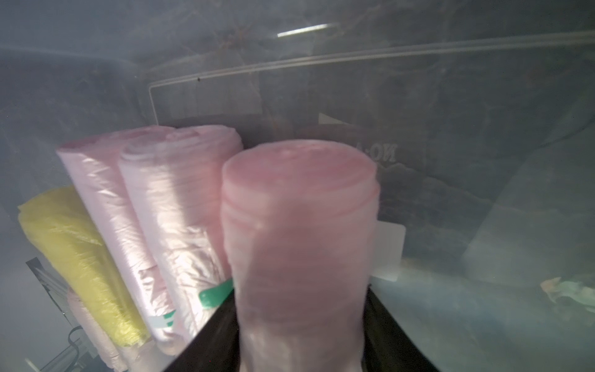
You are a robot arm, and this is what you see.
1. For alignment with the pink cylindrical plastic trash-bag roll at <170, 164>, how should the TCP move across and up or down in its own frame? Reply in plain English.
It needs 43 mm left and 62 mm up.
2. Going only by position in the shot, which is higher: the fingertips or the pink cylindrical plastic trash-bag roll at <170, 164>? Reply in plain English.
In the shot, the pink cylindrical plastic trash-bag roll at <170, 164> appears higher than the fingertips.
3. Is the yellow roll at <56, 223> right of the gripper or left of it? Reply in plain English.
I'm going with left.
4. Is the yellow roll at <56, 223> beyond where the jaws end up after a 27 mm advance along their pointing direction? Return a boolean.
true
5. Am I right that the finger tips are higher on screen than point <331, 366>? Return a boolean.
True.
